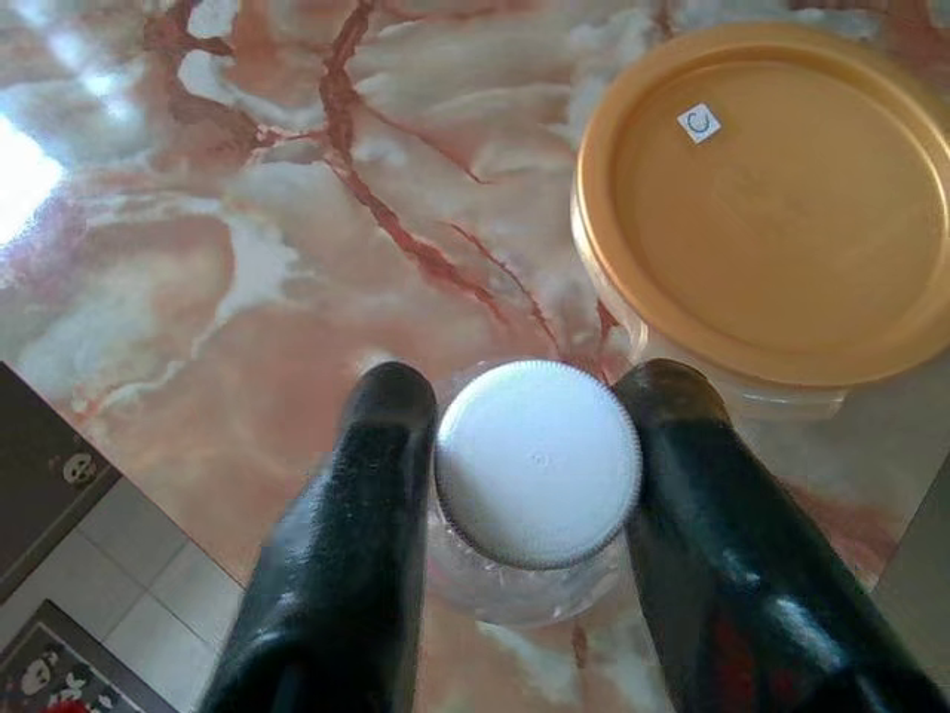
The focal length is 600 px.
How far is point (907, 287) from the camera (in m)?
0.185
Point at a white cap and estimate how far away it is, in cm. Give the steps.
Position in the image: (536, 438)
Edges: (538, 361), (538, 568)
Apparent span = 568 - 361 = 207 px
Physical span ≈ 2.9 cm
Depth = focal length · physical span / apparent span = 600 · 2.9 / 207 = 8.4 cm
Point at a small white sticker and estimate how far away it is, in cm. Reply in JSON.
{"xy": [698, 119], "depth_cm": 20.4}
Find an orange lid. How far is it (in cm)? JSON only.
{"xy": [763, 164], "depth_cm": 20.1}
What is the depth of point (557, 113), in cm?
27.0
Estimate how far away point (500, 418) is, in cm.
8.6
